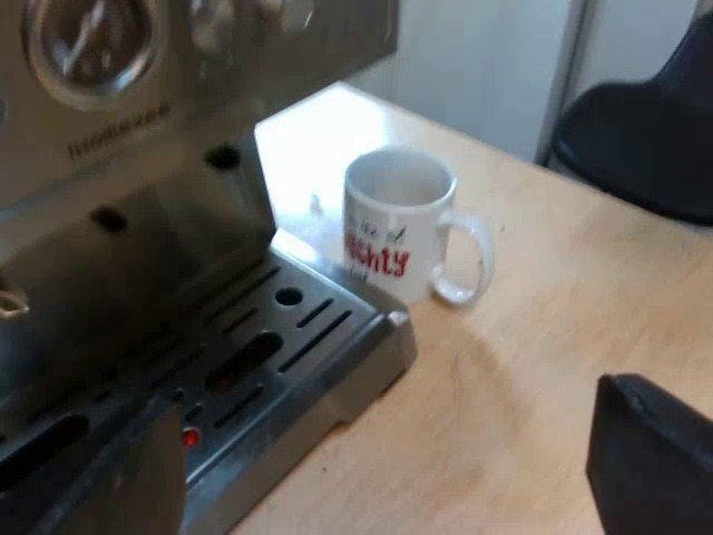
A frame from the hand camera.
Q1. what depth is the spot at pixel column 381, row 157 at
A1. 0.506 m

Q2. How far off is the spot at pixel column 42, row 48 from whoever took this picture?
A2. 0.186 m

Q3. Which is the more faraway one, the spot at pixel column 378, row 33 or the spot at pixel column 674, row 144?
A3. the spot at pixel column 674, row 144

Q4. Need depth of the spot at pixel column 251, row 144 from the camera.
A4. 0.428 m

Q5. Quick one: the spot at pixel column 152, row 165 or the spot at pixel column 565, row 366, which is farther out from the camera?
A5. the spot at pixel column 565, row 366

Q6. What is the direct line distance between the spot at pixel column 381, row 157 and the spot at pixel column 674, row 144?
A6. 0.722 m

